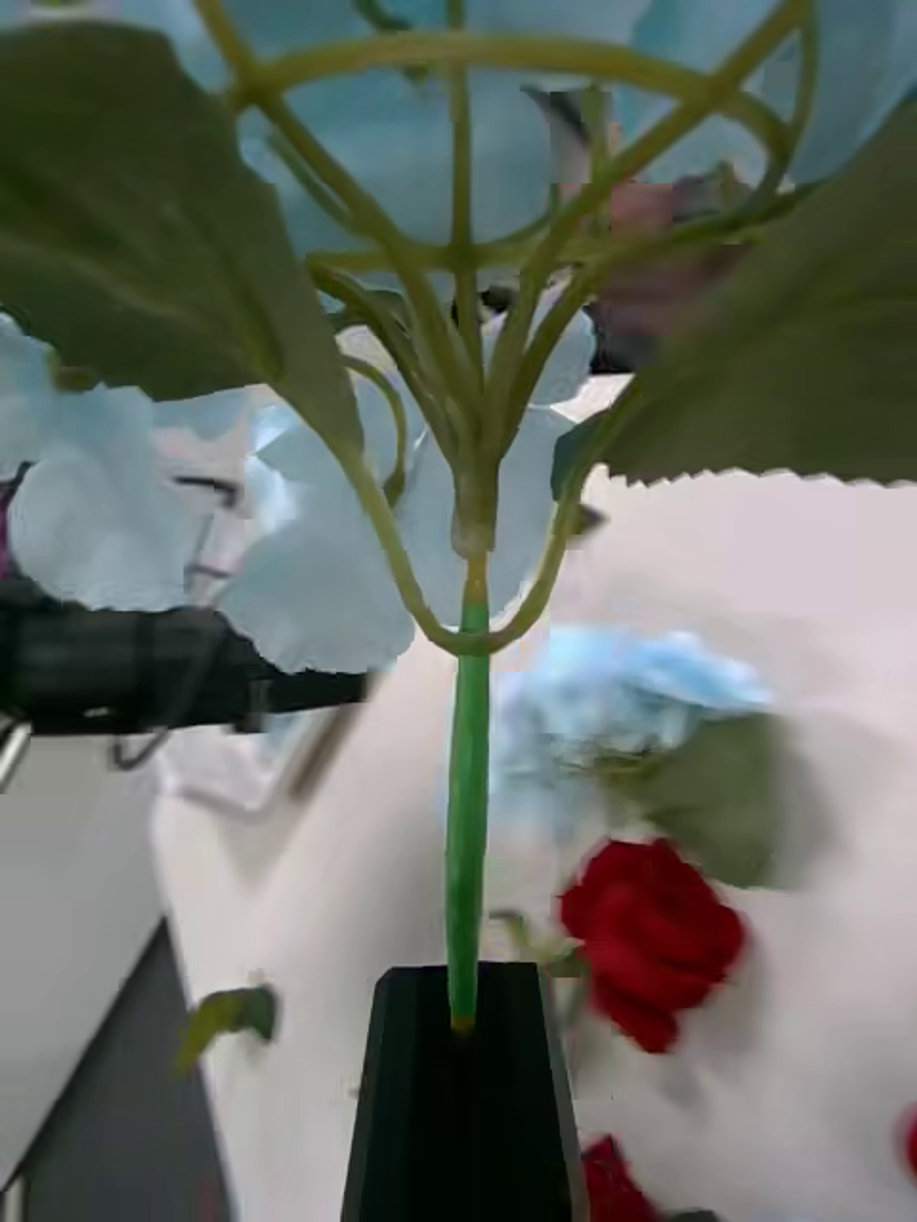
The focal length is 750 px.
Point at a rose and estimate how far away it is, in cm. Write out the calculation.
Location: (648, 936)
Endpoints: (592, 999), (696, 873)
Apparent span = sqrt((696 - 592)^2 + (999 - 873)^2) = 163 px
Actual span: about 7.6 cm
Depth = focal length * actual span / apparent span = 750 * 7.6 / 163 = 35.0 cm
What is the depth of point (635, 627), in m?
0.512
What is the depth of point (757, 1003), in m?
0.340
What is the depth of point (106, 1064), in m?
2.557
